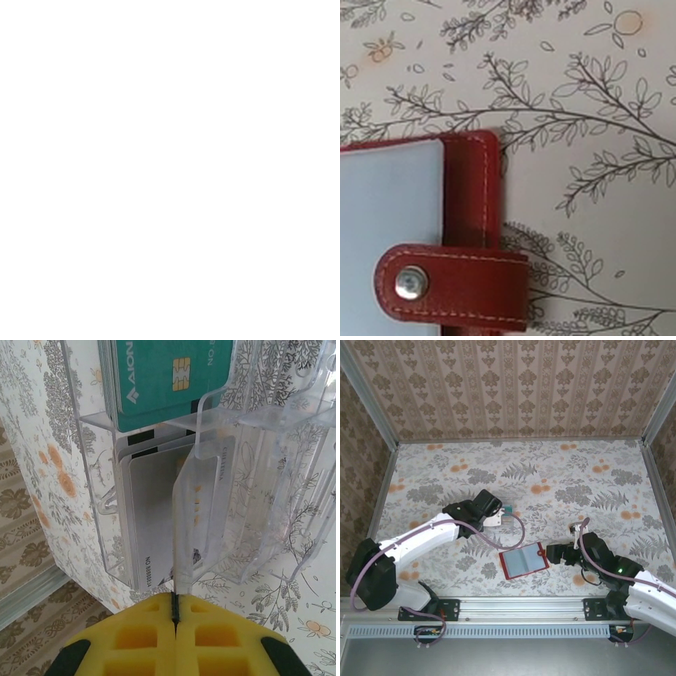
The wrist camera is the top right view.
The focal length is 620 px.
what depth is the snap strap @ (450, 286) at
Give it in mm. 177 mm
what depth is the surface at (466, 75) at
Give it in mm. 218 mm
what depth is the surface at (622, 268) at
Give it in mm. 181 mm
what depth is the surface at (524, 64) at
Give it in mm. 210 mm
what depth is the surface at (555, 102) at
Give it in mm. 201 mm
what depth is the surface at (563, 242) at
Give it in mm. 189 mm
